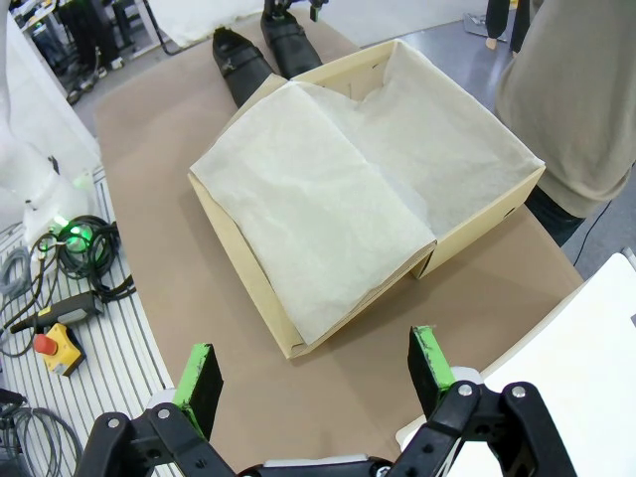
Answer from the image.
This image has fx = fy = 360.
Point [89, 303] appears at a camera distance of 606 mm.
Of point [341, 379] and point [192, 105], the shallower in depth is point [341, 379].
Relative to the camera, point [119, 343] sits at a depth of 612 mm.
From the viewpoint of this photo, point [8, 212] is 767 mm away.
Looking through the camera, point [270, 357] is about 453 mm away.
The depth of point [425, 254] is 387 mm.
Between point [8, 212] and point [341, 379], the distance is 1033 mm.
